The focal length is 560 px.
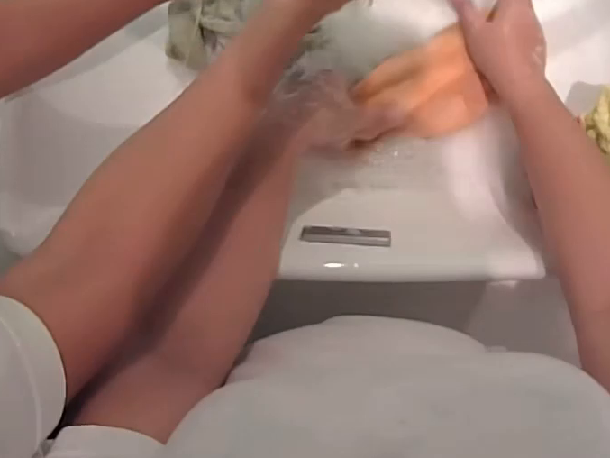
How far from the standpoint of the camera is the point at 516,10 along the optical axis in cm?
44.4

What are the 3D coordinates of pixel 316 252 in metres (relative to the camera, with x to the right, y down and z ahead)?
(0.009, 0.018, 0.429)

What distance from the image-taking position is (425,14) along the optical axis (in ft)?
1.723

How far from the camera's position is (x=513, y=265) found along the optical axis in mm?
412

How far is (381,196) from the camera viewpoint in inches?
19.67

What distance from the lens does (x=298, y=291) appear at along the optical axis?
0.590 meters

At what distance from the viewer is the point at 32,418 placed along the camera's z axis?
0.224m

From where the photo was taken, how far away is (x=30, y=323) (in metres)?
0.234

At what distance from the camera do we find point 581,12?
1.522 feet

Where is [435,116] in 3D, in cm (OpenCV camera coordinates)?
(12.2, -10.5, 50.1)

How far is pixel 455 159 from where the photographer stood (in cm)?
51.3

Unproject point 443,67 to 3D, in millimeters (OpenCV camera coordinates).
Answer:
(127, -147, 482)
